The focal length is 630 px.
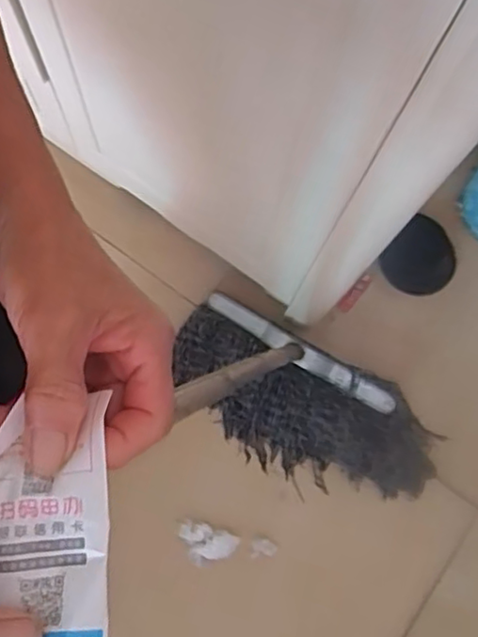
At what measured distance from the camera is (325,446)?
1.098 m

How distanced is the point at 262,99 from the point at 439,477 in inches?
31.08

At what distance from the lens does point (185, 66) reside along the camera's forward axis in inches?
25.98

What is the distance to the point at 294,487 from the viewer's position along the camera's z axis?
3.691 feet

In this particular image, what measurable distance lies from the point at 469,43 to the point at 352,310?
84.1 centimetres

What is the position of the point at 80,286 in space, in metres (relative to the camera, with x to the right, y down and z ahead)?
(-0.065, -0.013, 0.252)

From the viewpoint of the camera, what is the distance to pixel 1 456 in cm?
24.4

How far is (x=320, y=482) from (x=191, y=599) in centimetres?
29.5

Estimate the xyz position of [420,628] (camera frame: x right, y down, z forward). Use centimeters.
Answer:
(30.5, 52.7, 109.6)

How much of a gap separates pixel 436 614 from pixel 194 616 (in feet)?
1.360

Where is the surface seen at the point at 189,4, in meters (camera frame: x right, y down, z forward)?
(-0.048, -0.298, 0.589)

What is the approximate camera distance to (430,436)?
1168mm

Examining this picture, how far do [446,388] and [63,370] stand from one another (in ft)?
3.528

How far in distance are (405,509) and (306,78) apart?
0.812m

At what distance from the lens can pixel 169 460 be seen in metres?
1.118

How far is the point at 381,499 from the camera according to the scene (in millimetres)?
1115

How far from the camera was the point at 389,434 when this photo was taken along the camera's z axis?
1.130 m

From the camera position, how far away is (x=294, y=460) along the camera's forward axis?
1.128 metres
